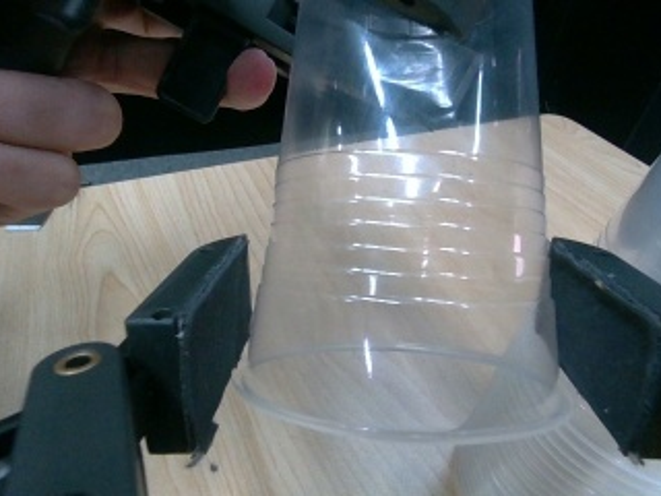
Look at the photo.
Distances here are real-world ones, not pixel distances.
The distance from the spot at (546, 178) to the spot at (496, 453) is 30.3 cm.
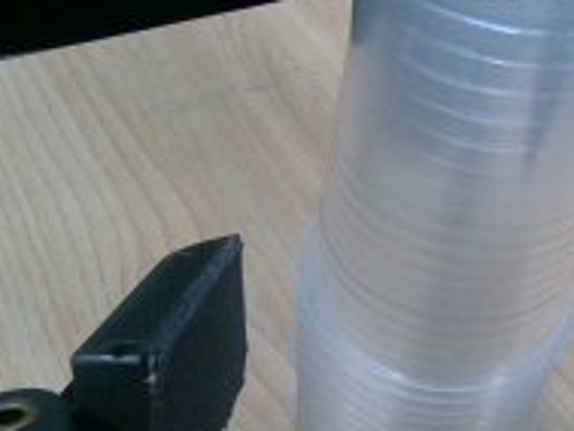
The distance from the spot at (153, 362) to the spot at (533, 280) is 8.3 cm.
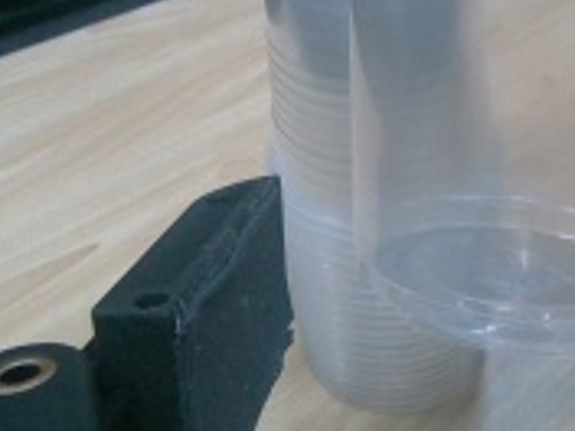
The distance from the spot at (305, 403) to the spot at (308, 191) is 9.8 cm.
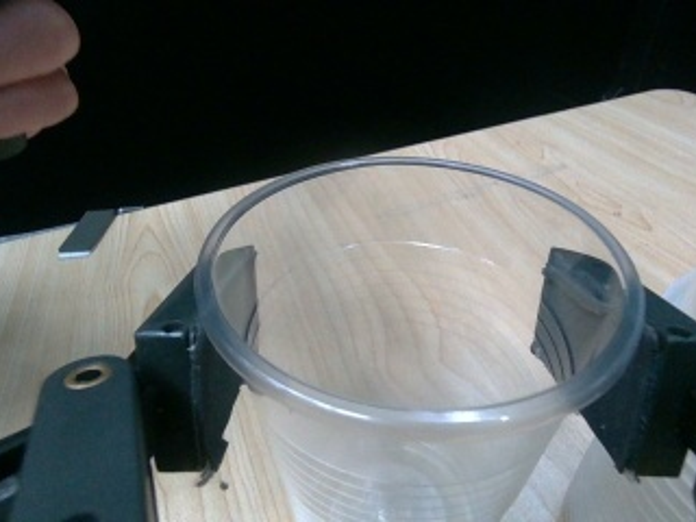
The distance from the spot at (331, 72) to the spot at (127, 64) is 36.6 cm.
